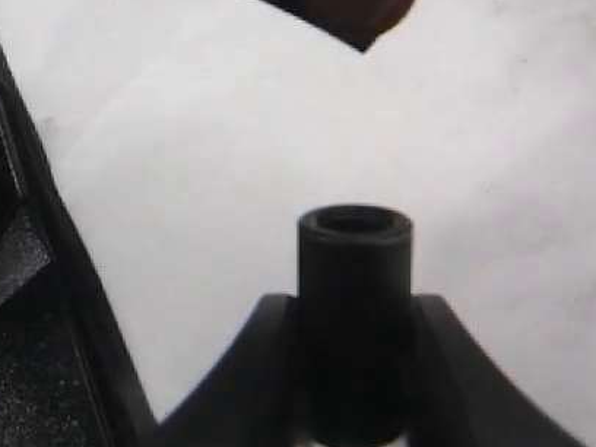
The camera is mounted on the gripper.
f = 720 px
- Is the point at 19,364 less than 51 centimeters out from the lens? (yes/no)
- Yes
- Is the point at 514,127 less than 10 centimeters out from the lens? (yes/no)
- No
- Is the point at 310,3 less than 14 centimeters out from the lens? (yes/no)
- Yes
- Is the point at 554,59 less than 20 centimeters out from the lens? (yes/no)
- No
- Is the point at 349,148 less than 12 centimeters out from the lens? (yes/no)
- No
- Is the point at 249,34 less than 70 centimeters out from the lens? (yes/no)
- Yes
